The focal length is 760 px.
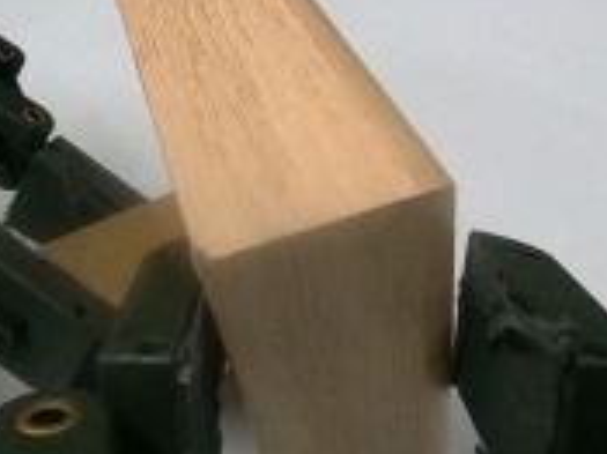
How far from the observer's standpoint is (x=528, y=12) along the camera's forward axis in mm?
365

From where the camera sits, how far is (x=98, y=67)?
1.131 feet

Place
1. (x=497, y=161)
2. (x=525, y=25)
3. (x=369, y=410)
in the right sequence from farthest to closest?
(x=525, y=25), (x=497, y=161), (x=369, y=410)

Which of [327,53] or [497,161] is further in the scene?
[497,161]

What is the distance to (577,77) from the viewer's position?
318mm

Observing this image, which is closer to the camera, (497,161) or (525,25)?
(497,161)

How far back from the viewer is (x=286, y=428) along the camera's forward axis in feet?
0.290

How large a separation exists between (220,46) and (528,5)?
0.987 feet

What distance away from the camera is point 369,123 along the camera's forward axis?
8.7 centimetres

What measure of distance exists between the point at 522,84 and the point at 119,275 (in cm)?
21.4

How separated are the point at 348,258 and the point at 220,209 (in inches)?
0.57

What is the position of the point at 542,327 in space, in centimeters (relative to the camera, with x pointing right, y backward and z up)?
(2.5, -7.9, -1.0)

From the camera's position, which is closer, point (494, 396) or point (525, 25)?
point (494, 396)

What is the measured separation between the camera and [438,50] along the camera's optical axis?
34.1 centimetres

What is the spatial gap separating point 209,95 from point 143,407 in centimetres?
4.3

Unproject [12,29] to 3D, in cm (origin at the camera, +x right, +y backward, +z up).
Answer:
(-14.8, -37.9, 10.0)

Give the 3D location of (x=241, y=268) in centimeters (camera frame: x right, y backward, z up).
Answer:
(-0.6, -7.6, -0.4)

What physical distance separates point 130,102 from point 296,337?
0.258 m

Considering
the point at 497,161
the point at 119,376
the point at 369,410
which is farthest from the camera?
the point at 497,161

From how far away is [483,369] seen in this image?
8.9 centimetres

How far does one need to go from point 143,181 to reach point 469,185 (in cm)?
11.7

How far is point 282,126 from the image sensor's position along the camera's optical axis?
3.50 inches

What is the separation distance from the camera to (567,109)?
30.1 cm
